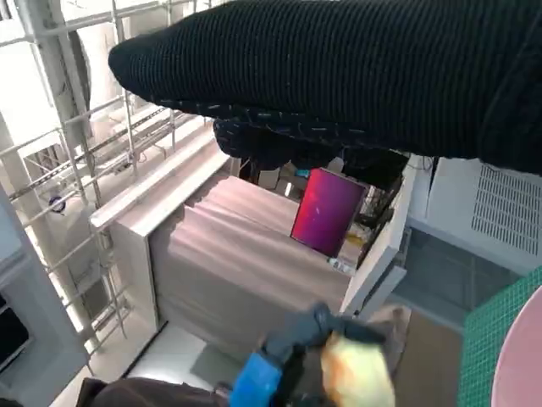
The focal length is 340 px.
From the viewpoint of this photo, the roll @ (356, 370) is 10 inches away.
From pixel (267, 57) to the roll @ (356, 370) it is 10 inches.
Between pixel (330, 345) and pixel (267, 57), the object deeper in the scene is pixel (330, 345).
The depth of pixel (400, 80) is 3 inches.
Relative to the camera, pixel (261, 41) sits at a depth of 3 inches.
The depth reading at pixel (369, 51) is 3 inches.
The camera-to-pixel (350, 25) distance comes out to 3 inches.
